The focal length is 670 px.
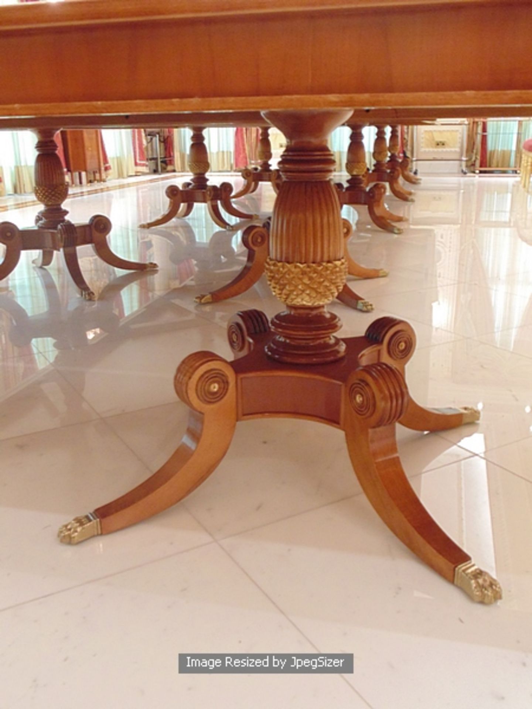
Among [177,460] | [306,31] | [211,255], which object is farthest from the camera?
[211,255]

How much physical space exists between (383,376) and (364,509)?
222 millimetres

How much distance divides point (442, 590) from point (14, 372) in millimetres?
1152

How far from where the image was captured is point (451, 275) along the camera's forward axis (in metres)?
2.61

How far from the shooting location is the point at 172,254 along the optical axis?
3.10 meters

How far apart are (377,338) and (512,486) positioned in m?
0.31

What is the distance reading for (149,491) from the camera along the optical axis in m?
0.96

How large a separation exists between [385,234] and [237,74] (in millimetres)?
3093

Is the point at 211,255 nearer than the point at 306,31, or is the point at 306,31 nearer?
the point at 306,31

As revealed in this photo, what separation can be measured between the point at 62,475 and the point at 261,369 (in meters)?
0.38

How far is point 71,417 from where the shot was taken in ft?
4.39

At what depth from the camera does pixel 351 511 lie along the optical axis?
995mm

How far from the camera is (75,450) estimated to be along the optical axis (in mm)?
1199

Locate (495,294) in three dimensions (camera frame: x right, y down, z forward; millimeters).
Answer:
(783, -203, 2299)

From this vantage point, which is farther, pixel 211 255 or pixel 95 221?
pixel 211 255

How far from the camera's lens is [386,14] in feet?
2.00

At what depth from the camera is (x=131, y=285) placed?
2.52 m

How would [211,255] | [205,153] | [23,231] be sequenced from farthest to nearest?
1. [205,153]
2. [211,255]
3. [23,231]

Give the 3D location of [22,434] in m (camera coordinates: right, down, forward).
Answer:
(-0.46, 0.15, 1.26)

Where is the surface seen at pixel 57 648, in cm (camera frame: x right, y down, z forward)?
(-23, 32, 73)

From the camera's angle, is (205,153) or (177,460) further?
(205,153)

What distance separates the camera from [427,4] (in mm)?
590

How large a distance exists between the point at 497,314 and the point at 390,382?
4.24 ft
